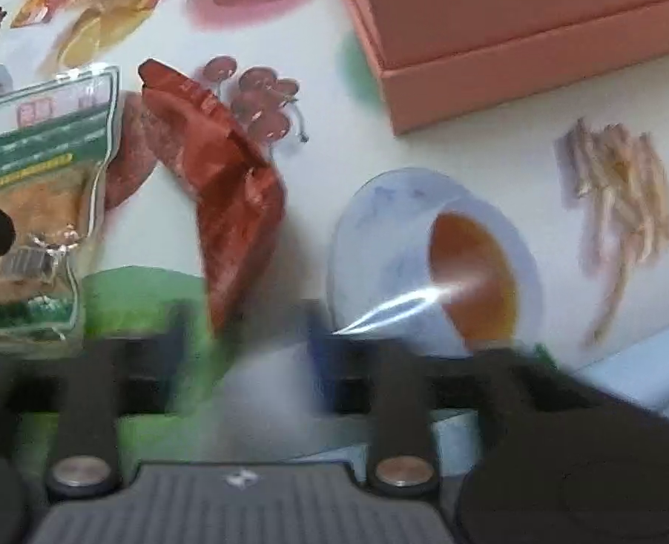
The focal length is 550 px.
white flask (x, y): Not found
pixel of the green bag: column 35, row 197
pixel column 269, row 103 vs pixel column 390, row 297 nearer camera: pixel column 390, row 297
